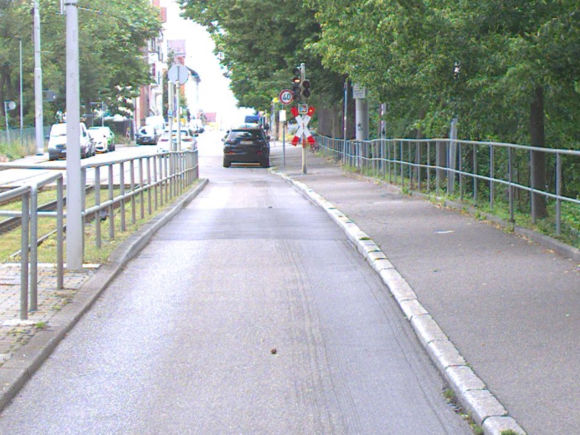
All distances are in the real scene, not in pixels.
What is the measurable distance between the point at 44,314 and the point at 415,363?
8.83ft

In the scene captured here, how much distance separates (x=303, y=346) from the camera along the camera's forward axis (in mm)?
14076

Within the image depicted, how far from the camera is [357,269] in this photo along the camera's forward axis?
20.3 meters

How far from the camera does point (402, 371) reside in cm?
1295

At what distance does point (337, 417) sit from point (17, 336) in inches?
142

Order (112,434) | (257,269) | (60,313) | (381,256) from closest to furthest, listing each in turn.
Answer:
(112,434)
(60,313)
(257,269)
(381,256)

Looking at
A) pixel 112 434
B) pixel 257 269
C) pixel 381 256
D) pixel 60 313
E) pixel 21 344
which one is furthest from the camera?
pixel 381 256

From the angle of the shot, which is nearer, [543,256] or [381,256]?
[543,256]

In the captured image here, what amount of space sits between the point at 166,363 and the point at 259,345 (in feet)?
3.87

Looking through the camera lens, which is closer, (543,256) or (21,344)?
(21,344)

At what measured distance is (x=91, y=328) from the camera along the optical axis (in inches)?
581

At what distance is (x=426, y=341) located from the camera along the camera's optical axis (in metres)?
14.5

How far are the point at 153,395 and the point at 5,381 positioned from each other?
0.80m

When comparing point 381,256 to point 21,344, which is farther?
point 381,256

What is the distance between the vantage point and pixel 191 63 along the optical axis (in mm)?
65247

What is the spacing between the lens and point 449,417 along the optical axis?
11139mm

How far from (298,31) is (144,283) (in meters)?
46.5

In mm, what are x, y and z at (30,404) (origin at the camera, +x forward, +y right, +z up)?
(11210, -1349, -963)

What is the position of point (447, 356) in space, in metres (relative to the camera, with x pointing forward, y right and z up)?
(13.26, 0.96, -0.84)

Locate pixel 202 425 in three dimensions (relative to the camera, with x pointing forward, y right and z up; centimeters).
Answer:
(1057, -43, -101)

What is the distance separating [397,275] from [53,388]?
25.0 ft

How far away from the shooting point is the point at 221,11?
257 feet

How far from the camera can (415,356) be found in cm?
1374
